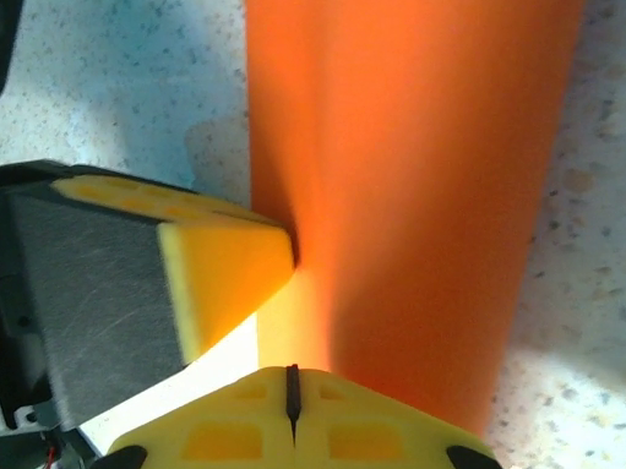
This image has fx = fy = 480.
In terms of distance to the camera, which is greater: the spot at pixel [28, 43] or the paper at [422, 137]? The spot at pixel [28, 43].
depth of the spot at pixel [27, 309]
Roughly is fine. 11 cm.
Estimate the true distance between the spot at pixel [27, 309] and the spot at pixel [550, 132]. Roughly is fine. 12 cm.
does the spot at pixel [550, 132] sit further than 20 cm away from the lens No.
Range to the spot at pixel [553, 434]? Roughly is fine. 10 cm.
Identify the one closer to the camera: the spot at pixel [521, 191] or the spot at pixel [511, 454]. The spot at pixel [521, 191].
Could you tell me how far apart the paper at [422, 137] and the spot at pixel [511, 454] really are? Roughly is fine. 7 cm.
